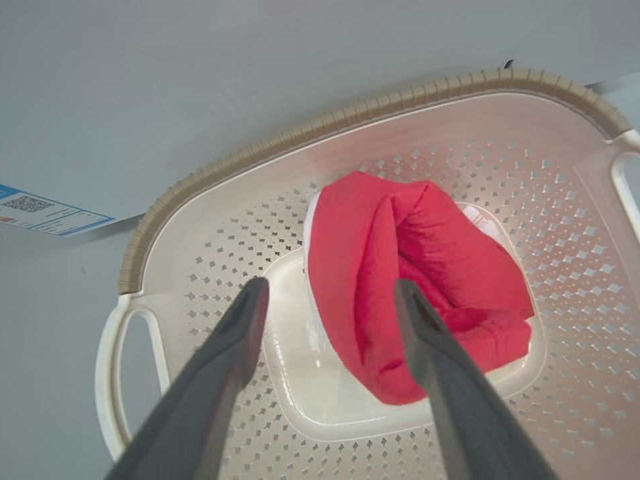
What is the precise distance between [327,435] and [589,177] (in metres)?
0.255

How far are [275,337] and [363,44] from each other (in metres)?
0.236

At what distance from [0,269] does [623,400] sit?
576 millimetres

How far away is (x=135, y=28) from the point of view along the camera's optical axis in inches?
5.35

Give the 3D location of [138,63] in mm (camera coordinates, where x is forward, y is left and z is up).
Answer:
(153, 86, 84)

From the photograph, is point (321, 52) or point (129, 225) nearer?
point (321, 52)

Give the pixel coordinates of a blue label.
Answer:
[21,209]

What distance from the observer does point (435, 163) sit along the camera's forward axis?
0.208 meters

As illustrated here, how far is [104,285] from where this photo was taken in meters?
0.348

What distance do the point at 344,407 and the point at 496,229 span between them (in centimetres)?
19.0

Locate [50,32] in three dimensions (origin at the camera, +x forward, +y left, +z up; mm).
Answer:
(129, 109, 84)

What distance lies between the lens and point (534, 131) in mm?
169

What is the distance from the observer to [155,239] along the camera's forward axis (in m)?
0.193

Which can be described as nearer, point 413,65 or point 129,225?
point 413,65

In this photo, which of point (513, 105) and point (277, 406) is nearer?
point (513, 105)

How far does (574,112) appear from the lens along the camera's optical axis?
0.489 feet

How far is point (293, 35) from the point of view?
0.510ft

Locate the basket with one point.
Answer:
(379,103)

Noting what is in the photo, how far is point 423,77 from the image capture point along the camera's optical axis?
20.6 centimetres
